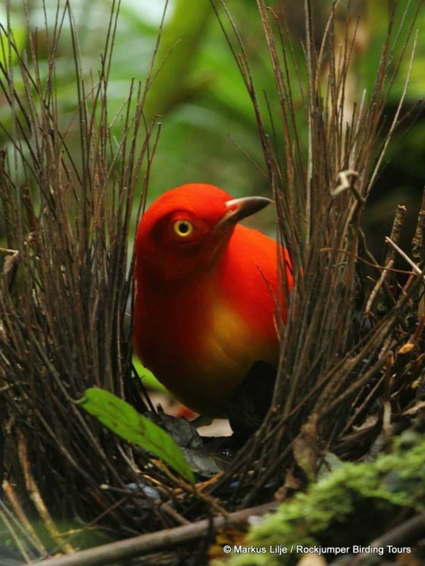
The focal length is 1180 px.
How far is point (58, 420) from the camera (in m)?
0.521
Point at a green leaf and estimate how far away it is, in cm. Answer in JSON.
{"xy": [134, 428], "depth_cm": 49.0}
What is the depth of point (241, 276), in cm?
59.7
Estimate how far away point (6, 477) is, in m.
0.545
